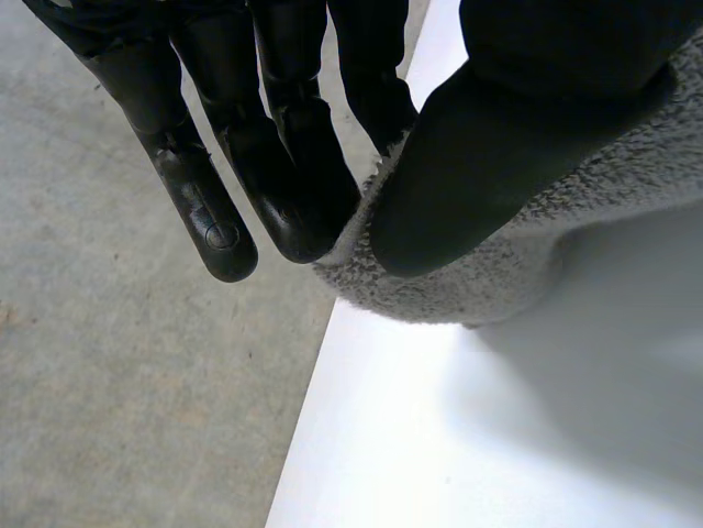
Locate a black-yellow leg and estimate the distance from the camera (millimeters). I can't tell, because I don't see any black-yellow leg.
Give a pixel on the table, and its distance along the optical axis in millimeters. <493, 440>, 283 mm
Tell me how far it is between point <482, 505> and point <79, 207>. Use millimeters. The distance is about 589 mm.
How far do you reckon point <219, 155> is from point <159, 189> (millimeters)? 100 mm
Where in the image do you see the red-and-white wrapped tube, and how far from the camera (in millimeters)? I can't see the red-and-white wrapped tube here.
